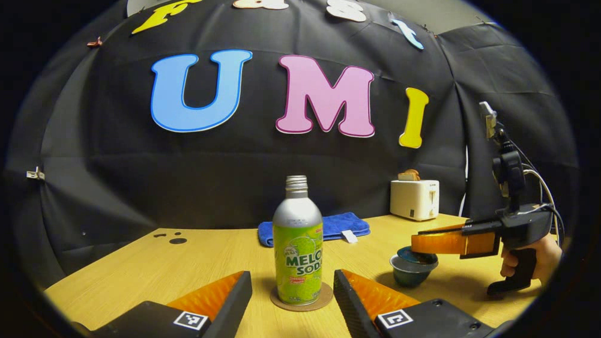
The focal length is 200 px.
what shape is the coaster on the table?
round and flat
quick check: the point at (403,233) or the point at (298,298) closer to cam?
point at (298,298)
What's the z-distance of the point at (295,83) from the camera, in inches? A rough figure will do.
22
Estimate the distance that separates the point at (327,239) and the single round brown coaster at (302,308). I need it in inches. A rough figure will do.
12
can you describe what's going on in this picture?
a gripper with orange fingers is facing a melon soda bottle on a light wooden table. behind it are a folded blue cloth and a white toaster, and on the right a hand holds another gripper by a small dark bowl. black sheeting with colourful cut-out letters covers the background.
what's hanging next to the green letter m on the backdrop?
the m is actually pink, and it has a blue u on its left and a yellow i on its right.
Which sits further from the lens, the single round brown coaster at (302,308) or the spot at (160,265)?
spot at (160,265)
